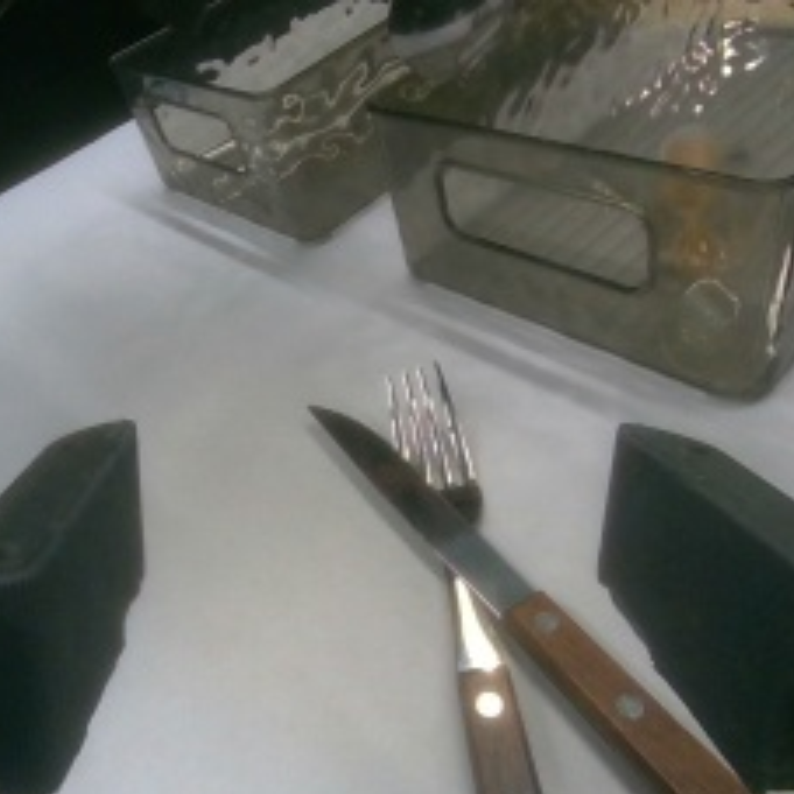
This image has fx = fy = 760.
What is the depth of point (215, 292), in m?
0.363
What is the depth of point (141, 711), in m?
0.215
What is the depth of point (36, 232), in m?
0.464
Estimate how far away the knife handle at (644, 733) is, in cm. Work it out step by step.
True size ≈ 1.3 cm
Edge pixels: (624, 755), (665, 712)
Apparent size = √((665 - 624)² + (755 - 712)²) = 59 px
Distance from the camera = focal length · true size / apparent size = 760 · 1.3 / 59 = 16.7 cm
